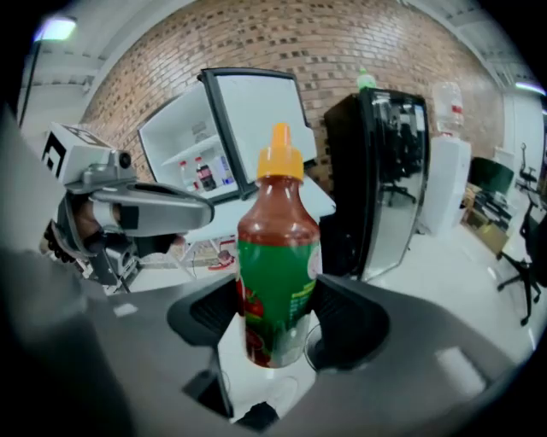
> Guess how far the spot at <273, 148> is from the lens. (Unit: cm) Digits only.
7.5
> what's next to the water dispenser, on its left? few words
A tall black fridge or cabinet
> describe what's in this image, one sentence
A gripper holds a red sauce bottle with a green label and an orange cap, in a room with a brick wall, an open white-interior fridge, a tall black cabinet or fridge and a water dispenser.
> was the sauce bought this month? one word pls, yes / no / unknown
Unknown
